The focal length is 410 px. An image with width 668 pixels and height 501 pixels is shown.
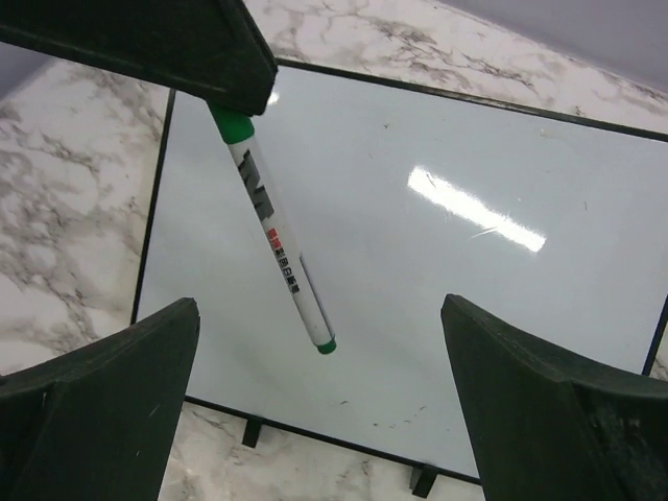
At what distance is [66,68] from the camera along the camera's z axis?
559mm

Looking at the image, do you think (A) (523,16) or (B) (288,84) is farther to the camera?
(A) (523,16)

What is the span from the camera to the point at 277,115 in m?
0.324

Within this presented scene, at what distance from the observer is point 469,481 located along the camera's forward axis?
335mm

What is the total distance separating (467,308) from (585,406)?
0.060 m

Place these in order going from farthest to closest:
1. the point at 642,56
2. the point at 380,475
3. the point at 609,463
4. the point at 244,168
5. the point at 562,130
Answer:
the point at 642,56, the point at 380,475, the point at 562,130, the point at 244,168, the point at 609,463

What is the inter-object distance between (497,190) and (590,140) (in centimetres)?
7.5

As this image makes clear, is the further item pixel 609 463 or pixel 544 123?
pixel 544 123

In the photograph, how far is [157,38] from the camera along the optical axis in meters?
0.104

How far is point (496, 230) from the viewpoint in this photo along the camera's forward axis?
1.025 ft

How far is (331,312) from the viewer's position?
334 mm

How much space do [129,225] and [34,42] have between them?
0.401 meters

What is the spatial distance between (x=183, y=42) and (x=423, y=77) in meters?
0.500

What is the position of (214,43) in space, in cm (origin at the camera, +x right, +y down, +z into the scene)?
(-3.3, -5.6, 10.8)

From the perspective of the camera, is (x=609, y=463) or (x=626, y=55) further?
(x=626, y=55)

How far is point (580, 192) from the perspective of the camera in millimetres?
303

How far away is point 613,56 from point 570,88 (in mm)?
74

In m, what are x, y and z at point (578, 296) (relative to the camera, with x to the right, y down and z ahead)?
(0.185, 0.034, 0.310)

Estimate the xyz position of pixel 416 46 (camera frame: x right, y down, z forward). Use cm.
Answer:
(11.2, -28.9, 56.9)

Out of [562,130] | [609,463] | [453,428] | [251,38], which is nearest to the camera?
[609,463]

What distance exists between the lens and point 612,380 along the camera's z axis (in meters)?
0.072

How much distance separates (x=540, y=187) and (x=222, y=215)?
0.816ft

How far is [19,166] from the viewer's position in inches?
19.54
